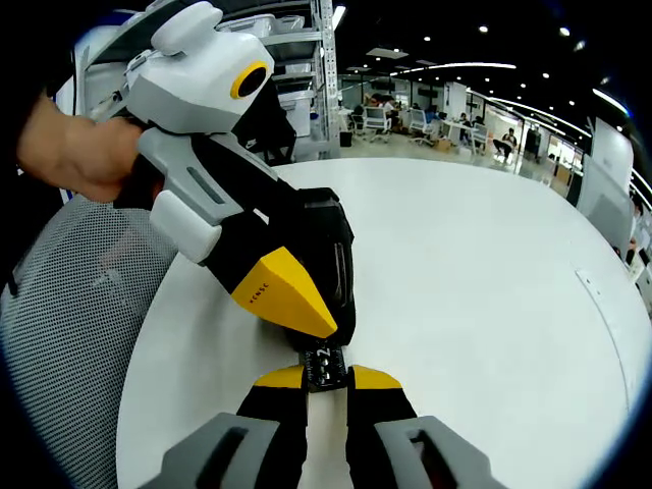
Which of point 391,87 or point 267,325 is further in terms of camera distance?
point 391,87

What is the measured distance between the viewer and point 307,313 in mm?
100

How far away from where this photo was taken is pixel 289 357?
0.137 m

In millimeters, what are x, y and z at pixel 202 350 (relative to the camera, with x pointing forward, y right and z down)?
(134, -98, 71)

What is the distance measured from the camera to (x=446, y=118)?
362.6 cm

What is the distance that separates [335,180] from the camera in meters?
0.369

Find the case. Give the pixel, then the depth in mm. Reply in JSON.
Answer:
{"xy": [324, 256], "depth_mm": 117}

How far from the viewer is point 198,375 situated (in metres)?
0.118

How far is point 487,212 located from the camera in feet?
0.915

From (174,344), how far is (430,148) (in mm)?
4512

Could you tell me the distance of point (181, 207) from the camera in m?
0.067

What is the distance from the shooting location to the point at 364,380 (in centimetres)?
8.7

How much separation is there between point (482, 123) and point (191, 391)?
5902mm

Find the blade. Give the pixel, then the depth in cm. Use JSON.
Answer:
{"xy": [324, 365], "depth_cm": 11.3}

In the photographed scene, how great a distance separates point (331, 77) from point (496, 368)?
97.3 centimetres

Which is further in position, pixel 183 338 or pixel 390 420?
pixel 183 338

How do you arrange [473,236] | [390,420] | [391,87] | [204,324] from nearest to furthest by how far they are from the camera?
[390,420], [204,324], [473,236], [391,87]

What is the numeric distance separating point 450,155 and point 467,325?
13.967 ft

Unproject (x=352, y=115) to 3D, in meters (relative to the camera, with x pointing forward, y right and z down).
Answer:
(3.601, 0.460, -2.853)
